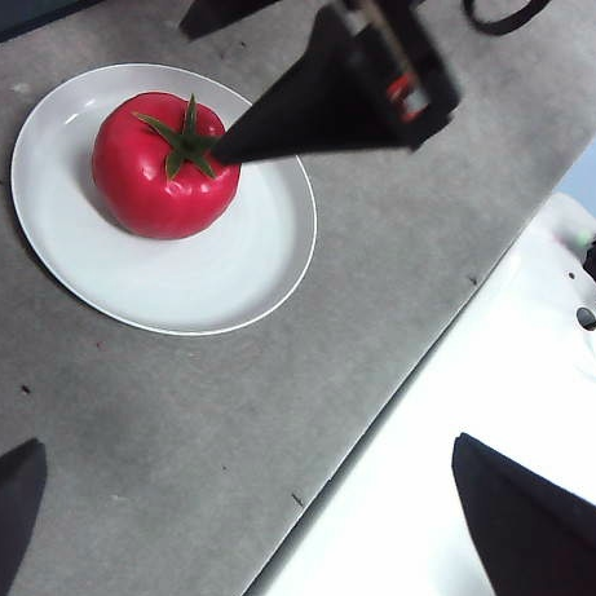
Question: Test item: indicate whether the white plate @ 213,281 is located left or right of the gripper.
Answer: left

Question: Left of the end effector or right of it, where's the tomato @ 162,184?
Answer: left

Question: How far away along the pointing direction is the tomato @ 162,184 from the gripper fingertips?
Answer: 20.6 cm

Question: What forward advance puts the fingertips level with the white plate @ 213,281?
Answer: 23.8 cm

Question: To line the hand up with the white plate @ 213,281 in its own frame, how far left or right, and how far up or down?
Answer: left by 2.4 cm and down by 3.7 cm

